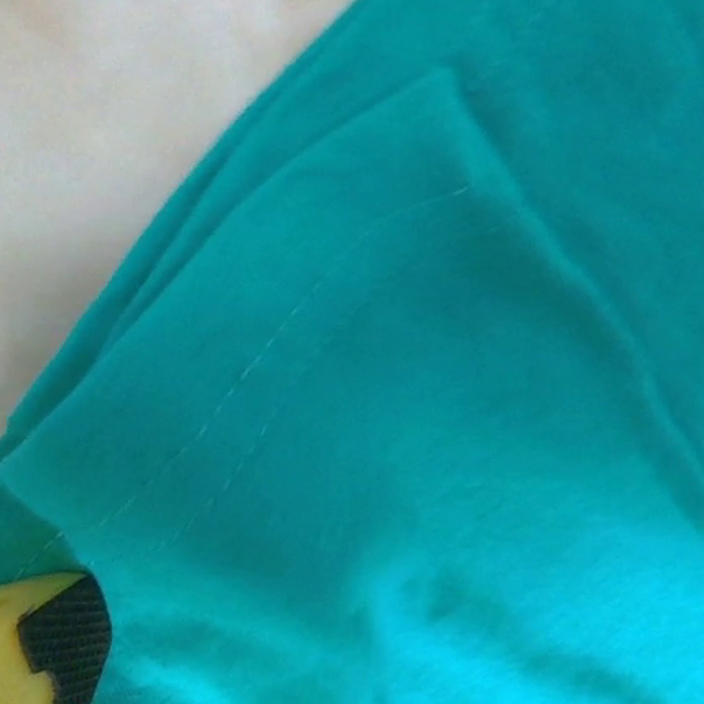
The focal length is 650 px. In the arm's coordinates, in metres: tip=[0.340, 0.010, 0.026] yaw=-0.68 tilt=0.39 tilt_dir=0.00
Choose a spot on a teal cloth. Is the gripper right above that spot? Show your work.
Teal cloth: at (444, 418)
Where the gripper would land: (396, 561)
Offset right in the image ≈ 0.008 m
Offset up in the image ≈ 0.025 m
Image right, in the arm's axes = (cos(yaw), sin(yaw)) = (cos(-0.68), sin(-0.68)) = (0.778, -0.629)
Image up, in the arm's axes = (-sin(yaw), cos(yaw)) = (0.629, 0.778)
Move = offset right × image right + offset up × image up = 0.008 × (0.778, -0.629) + 0.025 × (0.629, 0.778) = (0.022, 0.014) m
Goal = tip + move = (0.340, 0.010) + (0.022, 0.014) = (0.362, 0.024) m
Distance to move = √(0.022² + 0.014²) = 0.026 m
Lined up (within 0.02 m)? 0.026 ≥ 0.02, so no
